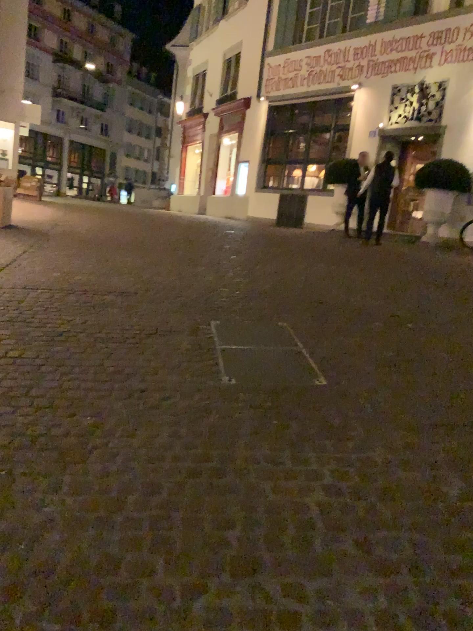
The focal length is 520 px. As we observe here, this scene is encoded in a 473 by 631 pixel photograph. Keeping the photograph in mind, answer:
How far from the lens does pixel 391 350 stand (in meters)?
3.84

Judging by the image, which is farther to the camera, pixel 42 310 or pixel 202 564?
pixel 42 310

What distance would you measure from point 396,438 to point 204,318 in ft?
6.89

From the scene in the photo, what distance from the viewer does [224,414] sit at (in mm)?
2740

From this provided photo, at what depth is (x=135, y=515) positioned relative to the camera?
1.94m

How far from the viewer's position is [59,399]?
9.12ft

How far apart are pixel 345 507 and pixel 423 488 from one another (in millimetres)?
399

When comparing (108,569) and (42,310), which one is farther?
(42,310)

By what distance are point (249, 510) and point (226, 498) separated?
0.11 m

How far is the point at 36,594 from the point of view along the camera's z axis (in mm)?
1568

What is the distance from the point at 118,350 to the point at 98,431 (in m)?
1.07

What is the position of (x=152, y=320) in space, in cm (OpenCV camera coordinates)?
(-66, 9, 416)

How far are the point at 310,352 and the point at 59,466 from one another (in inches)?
78.5

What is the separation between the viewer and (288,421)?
2.70m

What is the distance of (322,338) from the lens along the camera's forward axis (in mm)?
4027

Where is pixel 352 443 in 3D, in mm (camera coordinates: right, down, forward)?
(561, 649, 2523)

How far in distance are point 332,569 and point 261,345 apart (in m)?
2.14

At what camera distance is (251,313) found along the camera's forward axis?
4.55 metres

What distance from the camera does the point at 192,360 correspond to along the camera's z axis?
3414 millimetres

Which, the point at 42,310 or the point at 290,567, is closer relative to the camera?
the point at 290,567

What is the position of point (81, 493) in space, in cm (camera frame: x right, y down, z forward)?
(-60, 71, 204)
